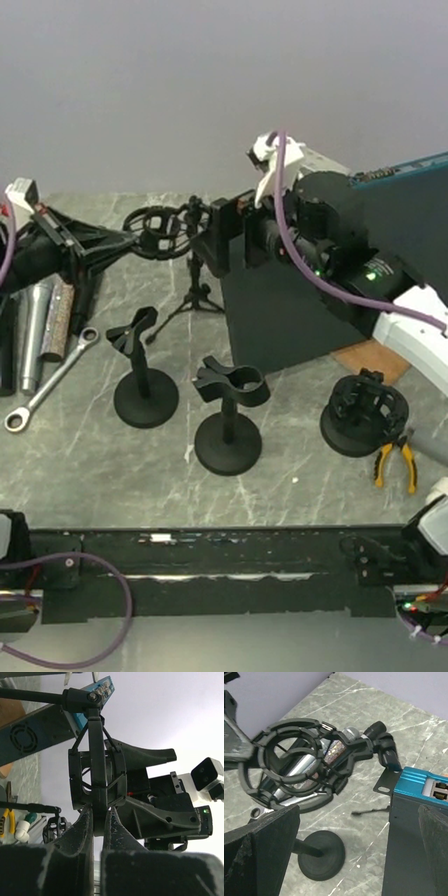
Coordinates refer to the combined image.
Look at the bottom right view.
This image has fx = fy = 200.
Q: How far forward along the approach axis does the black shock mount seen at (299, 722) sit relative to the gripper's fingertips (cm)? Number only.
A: 8.2
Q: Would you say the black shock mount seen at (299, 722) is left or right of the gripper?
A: left
